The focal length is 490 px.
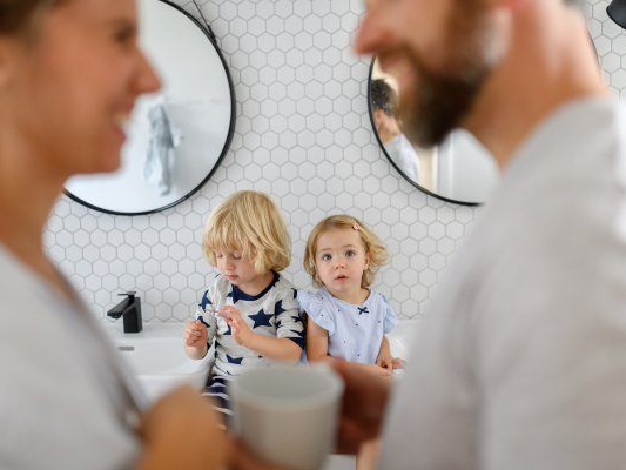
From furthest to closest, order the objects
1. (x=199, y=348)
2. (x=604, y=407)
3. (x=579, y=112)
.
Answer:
(x=199, y=348) → (x=579, y=112) → (x=604, y=407)

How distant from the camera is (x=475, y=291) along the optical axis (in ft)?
1.25

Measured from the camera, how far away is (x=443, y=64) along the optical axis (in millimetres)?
459

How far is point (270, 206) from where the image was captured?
1.58m

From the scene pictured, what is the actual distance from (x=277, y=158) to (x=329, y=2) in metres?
0.54

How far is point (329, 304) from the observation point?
5.24 feet

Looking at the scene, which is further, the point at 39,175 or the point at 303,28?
the point at 303,28

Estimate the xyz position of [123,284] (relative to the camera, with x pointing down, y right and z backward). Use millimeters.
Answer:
(183, -693, -1777)

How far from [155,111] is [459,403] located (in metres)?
1.50

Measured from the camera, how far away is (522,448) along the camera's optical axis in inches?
13.7

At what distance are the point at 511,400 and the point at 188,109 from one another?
4.97 feet

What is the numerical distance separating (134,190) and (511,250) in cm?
155

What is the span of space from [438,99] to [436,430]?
0.31 metres

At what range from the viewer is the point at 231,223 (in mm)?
1510

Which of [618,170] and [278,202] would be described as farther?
[278,202]

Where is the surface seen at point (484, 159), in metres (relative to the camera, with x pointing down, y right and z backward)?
(-0.26, 0.59, -1.67)

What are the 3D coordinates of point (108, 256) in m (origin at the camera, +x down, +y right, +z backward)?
(0.08, -0.75, -1.77)

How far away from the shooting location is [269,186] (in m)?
1.71

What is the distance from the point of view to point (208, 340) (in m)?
1.59

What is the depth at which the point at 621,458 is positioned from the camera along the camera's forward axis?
1.10ft

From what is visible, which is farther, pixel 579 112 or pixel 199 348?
pixel 199 348

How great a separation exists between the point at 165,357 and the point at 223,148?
0.73 metres

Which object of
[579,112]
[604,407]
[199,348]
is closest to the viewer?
[604,407]
